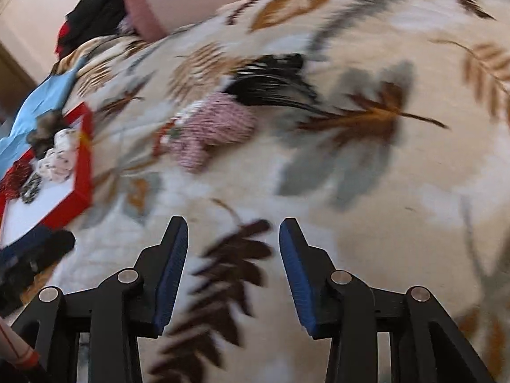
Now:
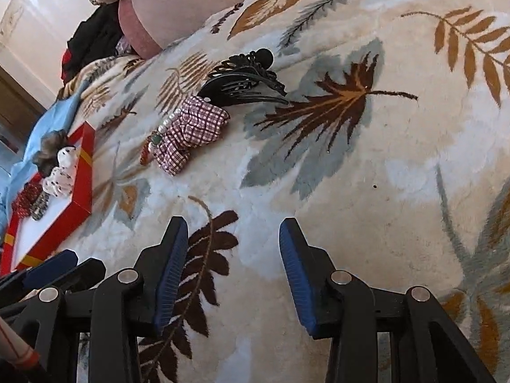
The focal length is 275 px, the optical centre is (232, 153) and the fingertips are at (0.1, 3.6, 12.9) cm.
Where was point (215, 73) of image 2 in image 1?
[243, 71]
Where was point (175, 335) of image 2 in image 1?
[201, 345]
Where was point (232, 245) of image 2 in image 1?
[265, 255]
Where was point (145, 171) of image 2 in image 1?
[156, 165]
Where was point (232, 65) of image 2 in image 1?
[262, 65]
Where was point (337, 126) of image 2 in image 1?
[370, 143]
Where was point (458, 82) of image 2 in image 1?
[482, 117]
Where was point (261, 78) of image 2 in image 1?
[292, 83]
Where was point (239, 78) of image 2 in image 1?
[269, 80]
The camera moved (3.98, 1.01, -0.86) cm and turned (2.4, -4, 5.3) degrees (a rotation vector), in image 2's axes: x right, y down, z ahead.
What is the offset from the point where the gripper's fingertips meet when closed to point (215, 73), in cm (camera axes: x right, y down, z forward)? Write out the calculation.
In image 1: (243, 71)
Lens distortion: small
With the camera's turn undone = (243, 71) rotated by (-2.4, 4, -5.3) degrees = (255, 82)
Disparity in x = 255 − 215 = 40 px
Pixels from centre = 255 − 232 = 23 px
Depth = (focal length × move right − pixels from centre × move ahead) / disparity = (275 × 3.98 − 23 × (-0.86)) / 40 = (1094.5 − (-19.78)) / 40 = 1114.28 / 40 = 27.9 cm
Right of the camera ≈ -1.8 cm
Down from the camera ≈ -8.3 cm
From the fingertips = (right, down, depth) − fingertips = (-1.8, -8.3, 27.9) − (0.1, 3.6, 12.9) = (-1.9, -11.9, 15.0) cm
Between the fingers? no
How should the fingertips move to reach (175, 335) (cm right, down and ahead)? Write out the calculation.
In image 1: (201, 345)
Lens distortion: too large to triangulate
Depth by eye ≈ 14.7 cm
Right of the camera ≈ -3.7 cm
Down from the camera ≈ 11.9 cm
From the fingertips = (right, down, depth) − fingertips = (-3.7, 11.9, 14.7) − (0.1, 3.6, 12.9) = (-3.8, 8.3, 1.8) cm
Between the fingers? no
